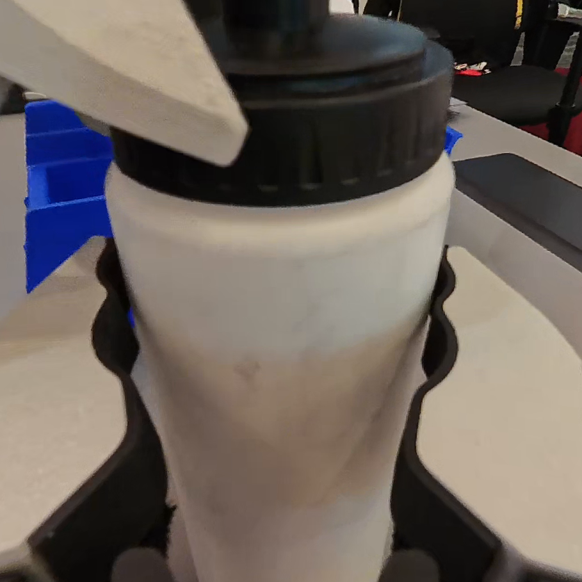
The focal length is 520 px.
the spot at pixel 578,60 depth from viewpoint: 95.1 centimeters.
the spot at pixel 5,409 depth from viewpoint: 7.7 centimeters.
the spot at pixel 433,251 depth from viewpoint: 10.1 centimeters.
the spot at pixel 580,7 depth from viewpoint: 249.0 centimeters.
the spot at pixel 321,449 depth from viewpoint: 11.4 centimeters.
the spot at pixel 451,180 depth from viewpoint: 9.8 centimeters.
